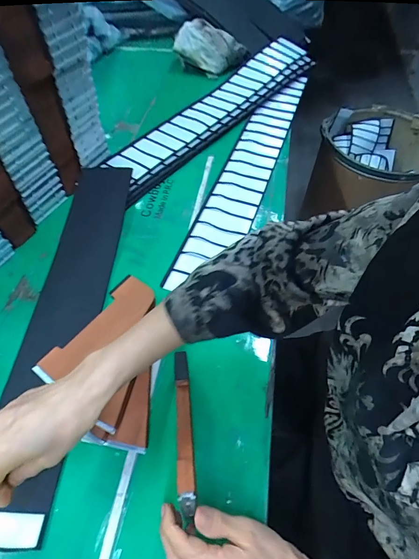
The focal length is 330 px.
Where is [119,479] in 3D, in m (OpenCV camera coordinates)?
(-0.099, 0.220, 0.362)

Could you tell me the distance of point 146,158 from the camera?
2.205 feet

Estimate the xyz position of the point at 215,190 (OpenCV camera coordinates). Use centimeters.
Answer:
(1.1, -16.9, 62.5)

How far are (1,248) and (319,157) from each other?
0.897 meters

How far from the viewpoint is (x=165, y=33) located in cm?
101.8

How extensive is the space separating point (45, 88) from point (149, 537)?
1.973 ft

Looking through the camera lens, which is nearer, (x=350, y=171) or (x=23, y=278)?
(x=23, y=278)

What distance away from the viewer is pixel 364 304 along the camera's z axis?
0.263 m

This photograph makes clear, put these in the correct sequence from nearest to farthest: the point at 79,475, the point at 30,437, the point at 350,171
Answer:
the point at 30,437
the point at 79,475
the point at 350,171

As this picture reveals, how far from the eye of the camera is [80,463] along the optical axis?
1.199 feet

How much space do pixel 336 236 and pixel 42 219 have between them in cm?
52.0

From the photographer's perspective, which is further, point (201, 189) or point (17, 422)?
point (201, 189)

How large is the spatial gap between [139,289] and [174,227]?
198 mm

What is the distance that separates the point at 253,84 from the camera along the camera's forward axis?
2.661 ft

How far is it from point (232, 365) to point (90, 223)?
34.3 centimetres

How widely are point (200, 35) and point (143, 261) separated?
68.2 cm

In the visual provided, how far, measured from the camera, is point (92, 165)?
651 millimetres

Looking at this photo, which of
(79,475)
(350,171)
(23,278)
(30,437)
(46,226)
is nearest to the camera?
(30,437)

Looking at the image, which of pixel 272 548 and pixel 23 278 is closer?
pixel 272 548

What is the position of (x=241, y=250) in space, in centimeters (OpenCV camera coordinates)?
(3.0, -2.7, 31.1)

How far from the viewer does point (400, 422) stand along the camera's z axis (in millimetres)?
207

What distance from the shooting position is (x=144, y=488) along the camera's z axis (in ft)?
1.165

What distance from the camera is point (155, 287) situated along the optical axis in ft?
1.654
